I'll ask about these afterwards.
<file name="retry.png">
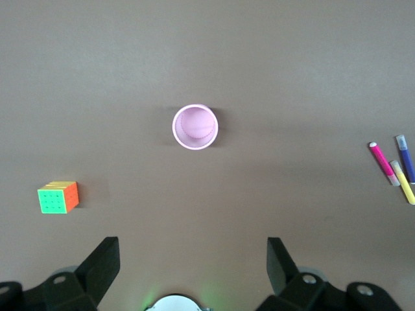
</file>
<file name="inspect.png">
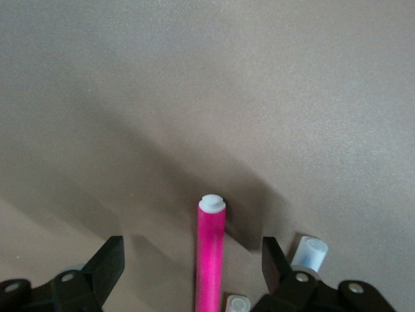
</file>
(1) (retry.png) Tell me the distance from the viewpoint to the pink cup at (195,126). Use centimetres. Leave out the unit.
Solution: 58.7
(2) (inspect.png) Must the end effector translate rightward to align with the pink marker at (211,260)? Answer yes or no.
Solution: Yes.
